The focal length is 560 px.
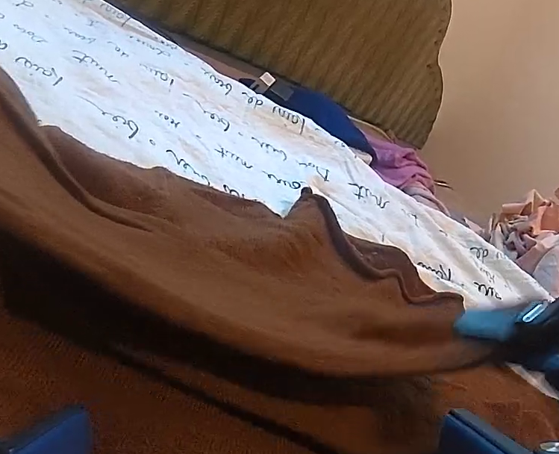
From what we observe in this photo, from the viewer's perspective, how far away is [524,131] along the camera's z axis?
6.844 feet

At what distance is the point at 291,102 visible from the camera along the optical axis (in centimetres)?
103.6

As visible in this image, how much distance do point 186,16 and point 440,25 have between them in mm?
1041

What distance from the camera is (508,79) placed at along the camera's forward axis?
2138 millimetres

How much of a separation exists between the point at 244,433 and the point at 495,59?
2348mm

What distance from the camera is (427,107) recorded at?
2.130 m

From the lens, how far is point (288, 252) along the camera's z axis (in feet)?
1.039

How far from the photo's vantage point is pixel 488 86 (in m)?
2.180

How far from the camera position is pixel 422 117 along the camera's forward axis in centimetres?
215.0

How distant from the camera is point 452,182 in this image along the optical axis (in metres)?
2.222

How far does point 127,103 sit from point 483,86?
6.958ft

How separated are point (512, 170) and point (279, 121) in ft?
5.960

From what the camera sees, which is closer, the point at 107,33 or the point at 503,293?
the point at 107,33

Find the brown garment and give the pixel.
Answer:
(157, 246)

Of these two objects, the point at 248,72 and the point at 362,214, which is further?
the point at 248,72

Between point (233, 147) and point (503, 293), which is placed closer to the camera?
point (233, 147)

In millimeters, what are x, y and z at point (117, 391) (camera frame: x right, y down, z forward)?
(-51, 51, 162)

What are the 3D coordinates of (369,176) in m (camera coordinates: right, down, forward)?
(0.092, -0.053, 0.565)
